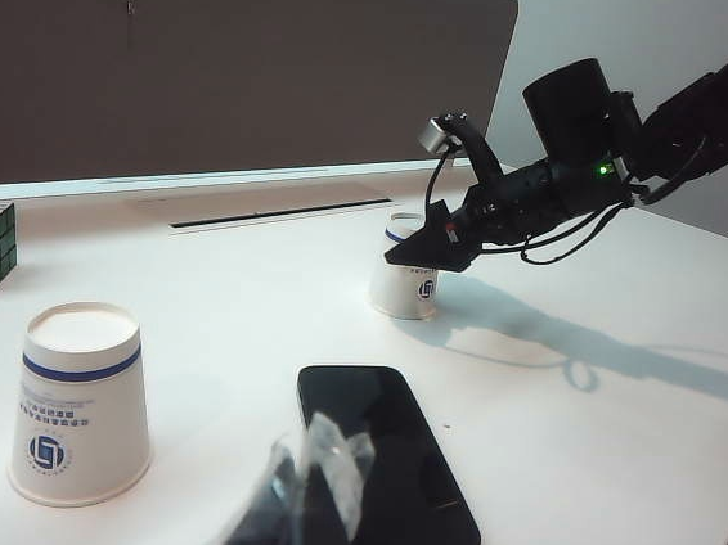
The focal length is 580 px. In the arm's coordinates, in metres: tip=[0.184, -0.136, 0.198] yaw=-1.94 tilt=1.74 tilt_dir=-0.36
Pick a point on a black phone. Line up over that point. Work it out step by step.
Black phone: pixel (382, 453)
Where the gripper would land: below the picture
Error right in the picture ~ 0.044 m
Error up in the picture ~ 0.219 m
Picture right, in the arm's axes = (cos(yaw), sin(yaw)) = (cos(-1.94), sin(-1.94)) = (-0.361, -0.933)
Picture up, in the arm's axes = (-sin(yaw), cos(yaw)) = (0.933, -0.361)
Move = error right * picture right + error up * picture up = 0.044 * (-0.361, -0.933) + 0.219 * (0.933, -0.361) = (0.188, -0.120) m
Goal = tip + move = (0.184, -0.136) + (0.188, -0.120) = (0.372, -0.256) m
Distance to move = sqrt(0.188**2 + (-0.120)**2) = 0.223 m
Already lined up (within 0.02 m)? 0.223 >= 0.02, so no
